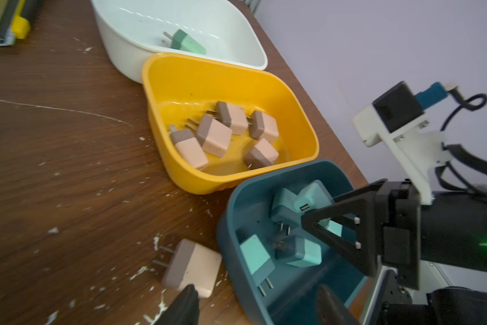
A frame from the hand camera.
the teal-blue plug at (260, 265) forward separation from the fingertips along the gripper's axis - 3 in.
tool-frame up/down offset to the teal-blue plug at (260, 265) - 3 in down.
